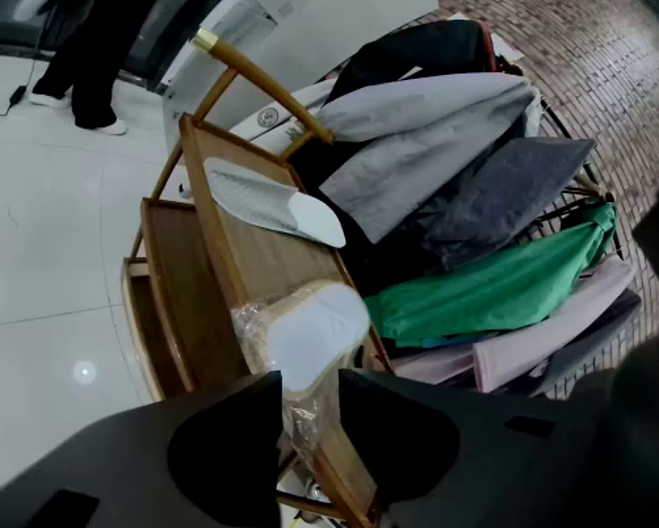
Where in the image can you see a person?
(92, 29)

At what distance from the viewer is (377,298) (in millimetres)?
487

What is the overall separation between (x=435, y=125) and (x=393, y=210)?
24.7 cm

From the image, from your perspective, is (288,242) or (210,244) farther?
(288,242)

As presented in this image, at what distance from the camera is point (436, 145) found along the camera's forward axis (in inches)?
17.15

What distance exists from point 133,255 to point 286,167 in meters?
0.539

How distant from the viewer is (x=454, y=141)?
416 mm

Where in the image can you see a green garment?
(499, 285)

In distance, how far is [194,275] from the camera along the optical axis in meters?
0.374

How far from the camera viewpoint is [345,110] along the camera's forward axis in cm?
41.9

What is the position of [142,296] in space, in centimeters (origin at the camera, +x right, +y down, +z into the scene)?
(-56.5, 9.5, 44.6)

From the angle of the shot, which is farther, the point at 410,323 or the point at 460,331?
the point at 410,323

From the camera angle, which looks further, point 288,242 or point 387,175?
point 387,175

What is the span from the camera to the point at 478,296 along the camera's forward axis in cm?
36.9

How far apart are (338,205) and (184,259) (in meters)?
0.426

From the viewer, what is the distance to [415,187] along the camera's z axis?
511 millimetres

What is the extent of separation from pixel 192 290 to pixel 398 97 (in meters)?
0.634

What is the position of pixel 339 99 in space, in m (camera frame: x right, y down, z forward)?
(0.033, -0.420, 0.423)

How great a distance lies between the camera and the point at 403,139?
44.8cm
